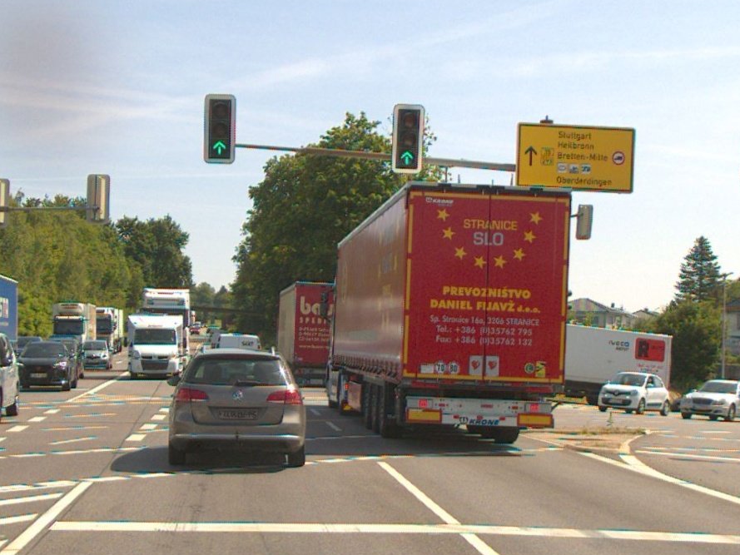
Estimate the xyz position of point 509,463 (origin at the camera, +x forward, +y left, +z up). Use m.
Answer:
(18.73, -1.93, -2.46)

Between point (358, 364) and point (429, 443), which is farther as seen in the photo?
point (358, 364)

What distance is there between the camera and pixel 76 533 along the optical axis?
424 inches

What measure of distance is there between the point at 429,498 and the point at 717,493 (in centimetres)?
404

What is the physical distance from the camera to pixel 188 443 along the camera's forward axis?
15995 mm

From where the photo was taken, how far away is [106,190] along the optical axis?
38001 mm

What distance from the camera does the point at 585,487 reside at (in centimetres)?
1576

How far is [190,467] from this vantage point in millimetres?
16787

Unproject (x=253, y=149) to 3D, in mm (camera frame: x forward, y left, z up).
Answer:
(28364, 2469, 2567)

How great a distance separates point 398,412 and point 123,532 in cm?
1214

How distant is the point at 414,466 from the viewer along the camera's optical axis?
57.3ft

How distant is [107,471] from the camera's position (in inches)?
624

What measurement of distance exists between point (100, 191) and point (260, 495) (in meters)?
25.3

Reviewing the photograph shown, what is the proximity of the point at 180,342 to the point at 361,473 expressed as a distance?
133ft

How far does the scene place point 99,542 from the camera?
33.6 feet

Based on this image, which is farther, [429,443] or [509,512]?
[429,443]

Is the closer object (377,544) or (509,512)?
(377,544)

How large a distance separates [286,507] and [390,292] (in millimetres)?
10323

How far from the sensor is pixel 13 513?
39.0 feet

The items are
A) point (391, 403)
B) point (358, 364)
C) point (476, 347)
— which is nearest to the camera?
point (476, 347)

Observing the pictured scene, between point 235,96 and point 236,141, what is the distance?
887mm

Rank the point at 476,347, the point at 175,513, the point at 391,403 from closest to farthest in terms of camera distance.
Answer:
the point at 175,513 → the point at 476,347 → the point at 391,403

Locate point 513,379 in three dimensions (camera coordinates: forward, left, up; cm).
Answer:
(2065, -218, -150)
